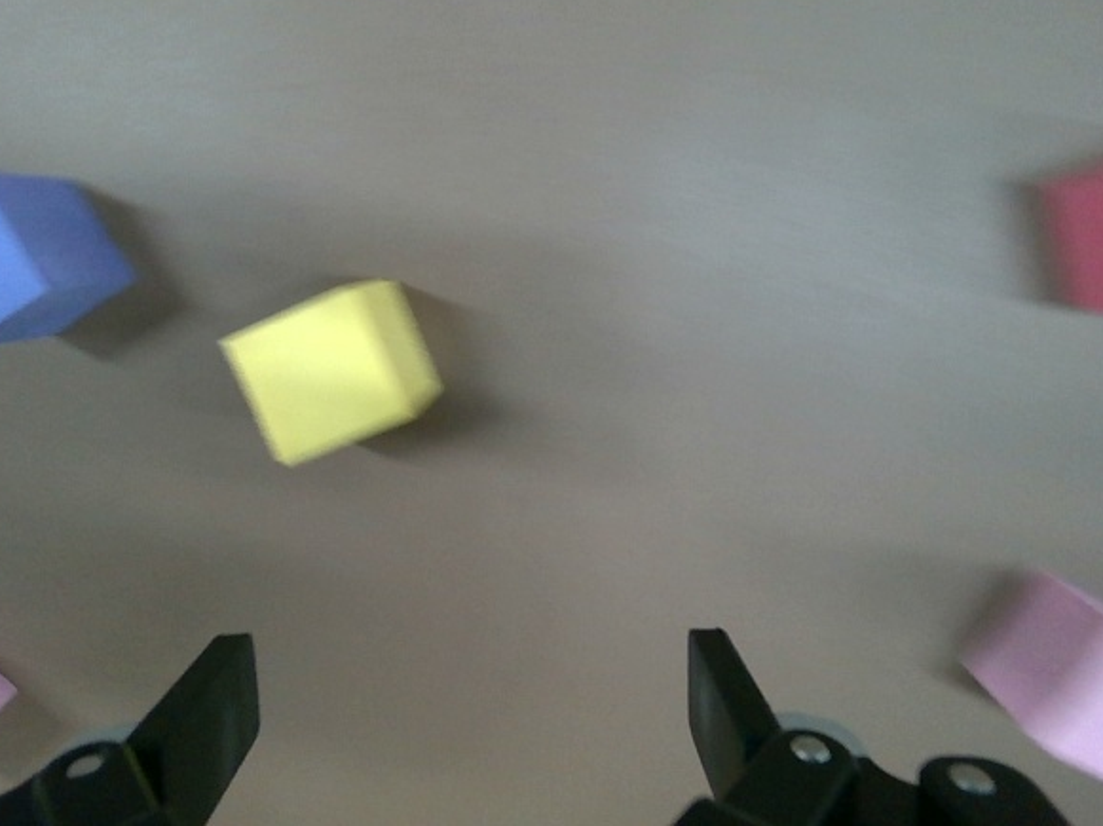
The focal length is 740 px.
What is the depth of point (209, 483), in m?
0.394
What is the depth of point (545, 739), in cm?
40.3
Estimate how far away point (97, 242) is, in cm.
36.4
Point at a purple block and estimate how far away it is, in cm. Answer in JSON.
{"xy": [16, 255], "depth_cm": 31.7}
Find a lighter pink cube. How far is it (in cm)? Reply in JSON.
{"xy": [1050, 663], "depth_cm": 32.6}
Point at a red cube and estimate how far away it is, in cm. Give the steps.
Location: (1088, 236)
Opposite edges: (1081, 169), (1081, 306)
Apparent size = 306 - 169 = 137 px
True size ≈ 6.0 cm
Distance from the camera = focal length · true size / apparent size = 740 · 6.0 / 137 = 32.4 cm
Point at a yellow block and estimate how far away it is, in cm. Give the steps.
Location: (327, 369)
Opposite edges: (304, 302), (364, 435)
Apparent size = √((364 - 304)² + (435 - 302)²) = 146 px
True size ≈ 6.2 cm
Distance from the camera = focal length · true size / apparent size = 740 · 6.2 / 146 = 31.4 cm
